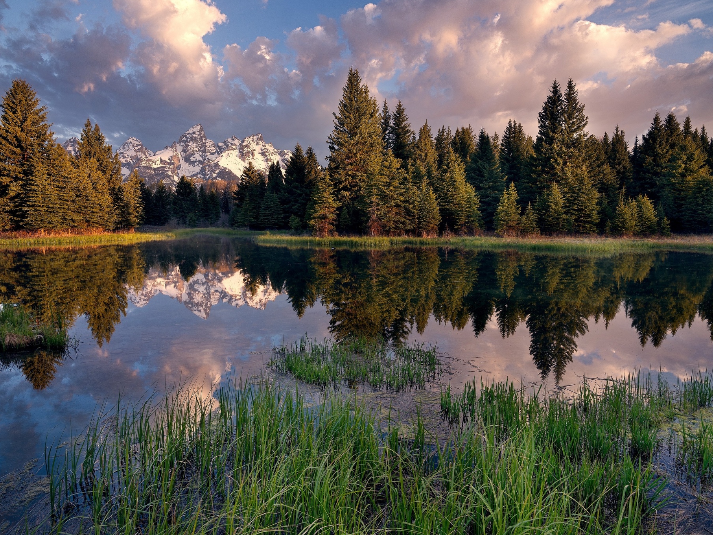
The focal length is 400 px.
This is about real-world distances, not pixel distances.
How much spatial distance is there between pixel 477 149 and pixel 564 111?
15.5 m

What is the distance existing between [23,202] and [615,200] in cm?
6627

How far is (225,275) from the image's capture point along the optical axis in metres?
21.3

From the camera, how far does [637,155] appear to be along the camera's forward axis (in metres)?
58.8

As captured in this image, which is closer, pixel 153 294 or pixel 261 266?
pixel 153 294

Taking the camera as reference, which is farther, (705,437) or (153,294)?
(153,294)

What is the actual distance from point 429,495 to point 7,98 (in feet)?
175

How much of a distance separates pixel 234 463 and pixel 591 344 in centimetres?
862

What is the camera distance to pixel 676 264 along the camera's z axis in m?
26.2

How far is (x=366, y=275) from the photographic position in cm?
1998

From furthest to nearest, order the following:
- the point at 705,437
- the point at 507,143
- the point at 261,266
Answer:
the point at 507,143
the point at 261,266
the point at 705,437

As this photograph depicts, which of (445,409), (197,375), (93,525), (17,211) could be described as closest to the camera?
(93,525)

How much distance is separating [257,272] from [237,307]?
9.72m

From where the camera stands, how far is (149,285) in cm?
1734

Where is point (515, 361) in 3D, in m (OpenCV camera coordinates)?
(3.08, 1.83, 7.99)

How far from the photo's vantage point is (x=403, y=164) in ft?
172

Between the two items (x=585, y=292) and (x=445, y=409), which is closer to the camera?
(x=445, y=409)

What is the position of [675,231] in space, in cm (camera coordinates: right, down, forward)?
(3844, -438, 5029)

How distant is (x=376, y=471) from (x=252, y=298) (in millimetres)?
12197

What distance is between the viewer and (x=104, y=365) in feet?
23.8

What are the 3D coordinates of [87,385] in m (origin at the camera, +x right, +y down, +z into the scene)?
(-4.32, 1.89, 6.27)

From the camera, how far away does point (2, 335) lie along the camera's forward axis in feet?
26.2

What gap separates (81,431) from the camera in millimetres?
4798
